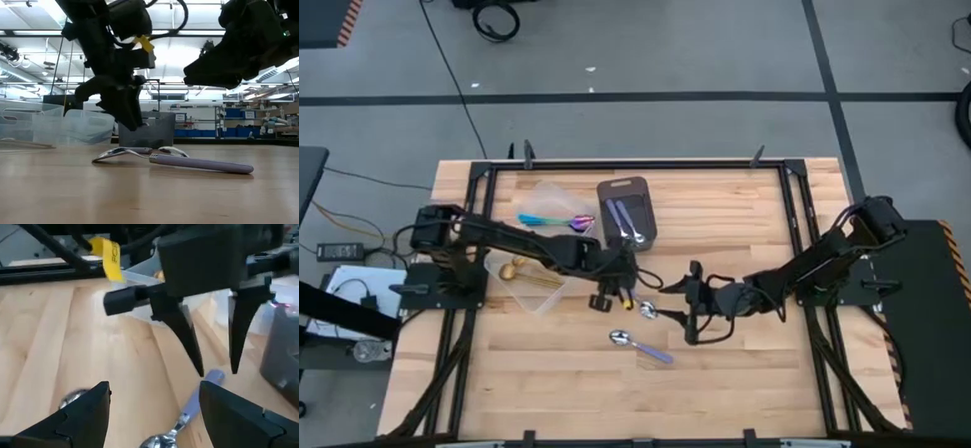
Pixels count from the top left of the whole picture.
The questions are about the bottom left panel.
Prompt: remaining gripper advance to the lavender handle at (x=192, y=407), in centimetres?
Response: 10.2 centimetres

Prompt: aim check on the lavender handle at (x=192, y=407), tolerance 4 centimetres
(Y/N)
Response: N

